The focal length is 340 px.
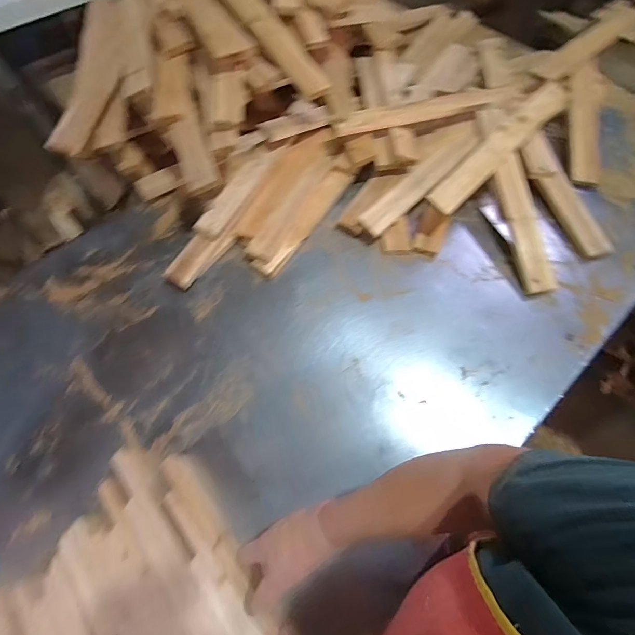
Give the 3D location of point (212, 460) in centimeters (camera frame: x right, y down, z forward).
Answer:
(-18.9, 25.6, 62.4)

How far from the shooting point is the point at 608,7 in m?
1.057

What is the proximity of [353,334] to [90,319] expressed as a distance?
0.576 m

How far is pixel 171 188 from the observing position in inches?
34.93

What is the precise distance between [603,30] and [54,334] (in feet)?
6.163

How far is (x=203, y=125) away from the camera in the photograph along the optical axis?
75.4 cm

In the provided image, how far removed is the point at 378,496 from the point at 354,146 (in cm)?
77.6

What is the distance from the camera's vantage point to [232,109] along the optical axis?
0.764 metres

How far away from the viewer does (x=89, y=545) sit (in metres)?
0.531

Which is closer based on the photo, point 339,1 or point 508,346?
point 508,346

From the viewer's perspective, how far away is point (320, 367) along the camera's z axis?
2.252 ft

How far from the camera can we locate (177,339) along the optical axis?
729 millimetres

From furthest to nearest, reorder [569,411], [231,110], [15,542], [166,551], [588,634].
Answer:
[569,411] → [231,110] → [15,542] → [166,551] → [588,634]

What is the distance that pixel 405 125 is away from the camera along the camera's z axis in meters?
0.834

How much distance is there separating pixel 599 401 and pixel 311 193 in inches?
49.80

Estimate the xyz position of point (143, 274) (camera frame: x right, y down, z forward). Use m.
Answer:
(-0.407, -0.102, 0.790)

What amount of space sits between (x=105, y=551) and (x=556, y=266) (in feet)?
3.378

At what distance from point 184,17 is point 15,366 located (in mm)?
893

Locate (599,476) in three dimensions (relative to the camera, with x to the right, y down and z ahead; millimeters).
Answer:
(185, 103, 222)

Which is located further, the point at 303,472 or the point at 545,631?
the point at 303,472

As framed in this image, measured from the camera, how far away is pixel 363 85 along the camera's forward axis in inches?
38.50

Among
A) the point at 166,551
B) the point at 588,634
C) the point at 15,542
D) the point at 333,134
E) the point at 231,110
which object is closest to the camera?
the point at 588,634

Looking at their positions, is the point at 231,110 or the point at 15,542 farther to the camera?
the point at 231,110
